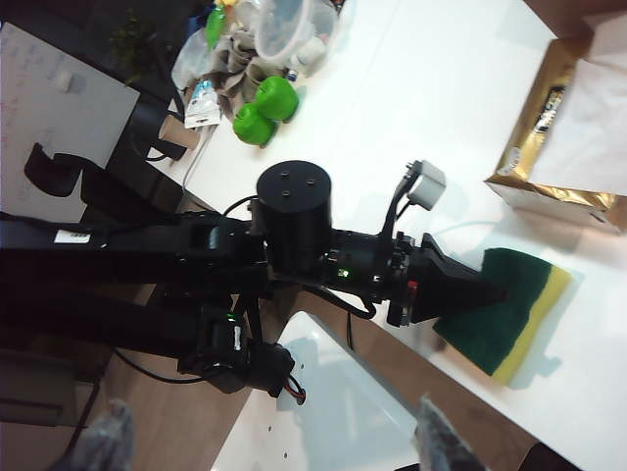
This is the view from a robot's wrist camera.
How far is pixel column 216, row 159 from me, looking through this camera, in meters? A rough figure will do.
1.16 meters
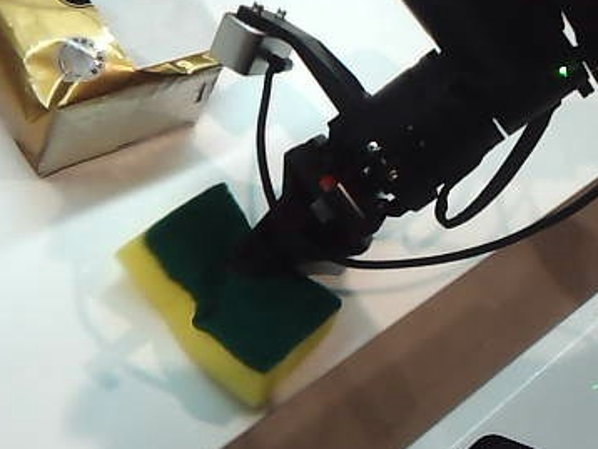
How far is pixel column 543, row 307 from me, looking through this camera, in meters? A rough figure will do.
1.55 meters
